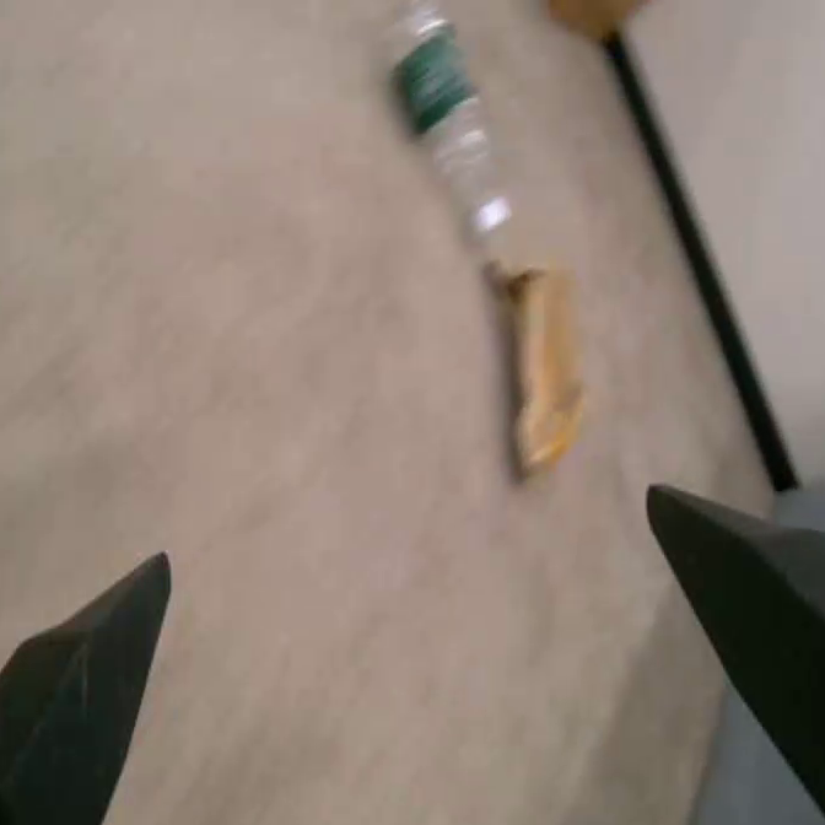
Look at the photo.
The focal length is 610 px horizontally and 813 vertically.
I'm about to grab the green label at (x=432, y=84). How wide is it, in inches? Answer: Around 2.5 inches, I'd say.
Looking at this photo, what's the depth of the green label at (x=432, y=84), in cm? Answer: Looks like 54.6 centimetres.
